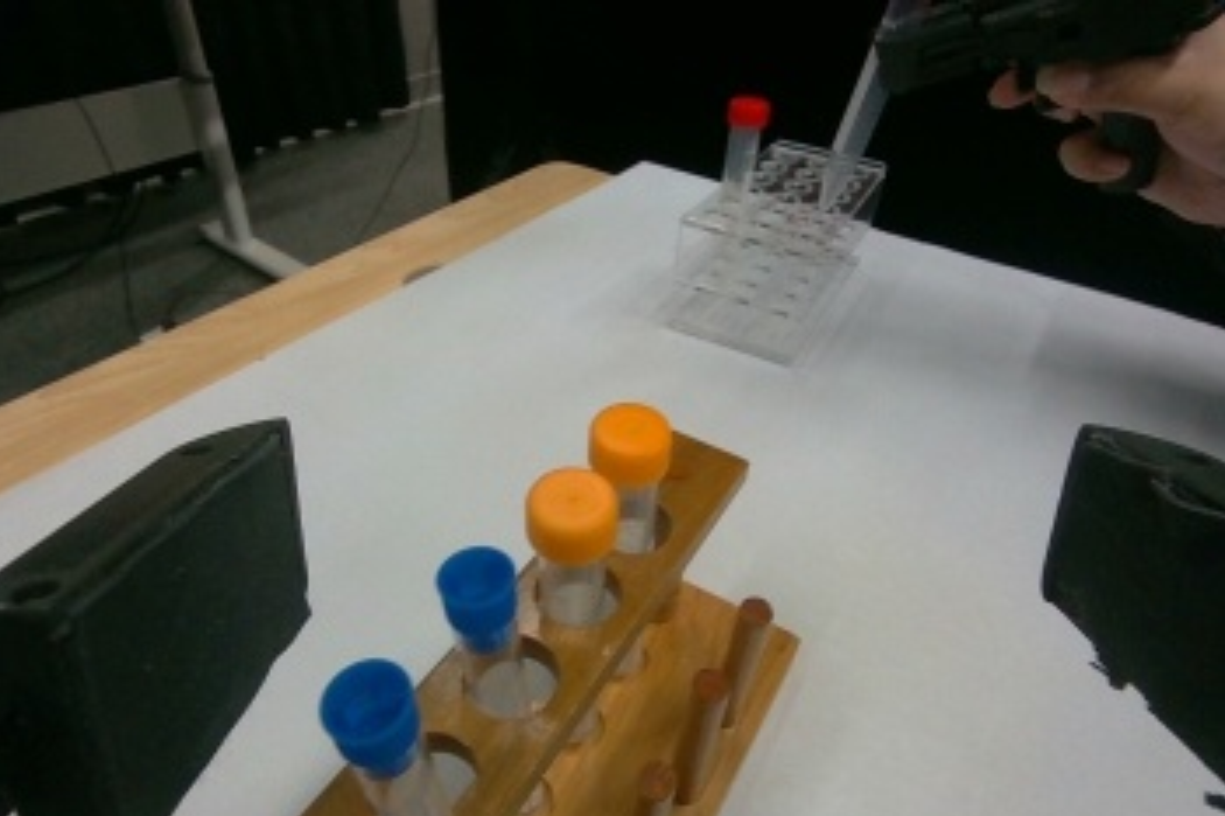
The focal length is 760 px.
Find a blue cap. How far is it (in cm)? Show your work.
Position in the image: (369, 709)
Endpoints: (348, 666), (402, 773)
Size in the image = sqrt((402 - 348)^2 + (773 - 666)^2) = 120 px
Real size: about 2.2 cm
Depth = focal length * real size / size in the image = 760 * 2.2 / 120 = 13.9 cm
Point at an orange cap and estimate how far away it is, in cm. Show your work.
Position in the image: (572, 499)
Endpoints: (526, 516), (617, 516)
Size in the image = 617 - 526 = 91 px
Real size: about 2.0 cm
Depth = focal length * real size / size in the image = 760 * 2.0 / 91 = 16.7 cm
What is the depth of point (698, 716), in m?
0.20
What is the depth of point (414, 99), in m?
2.70
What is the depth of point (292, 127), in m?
2.31
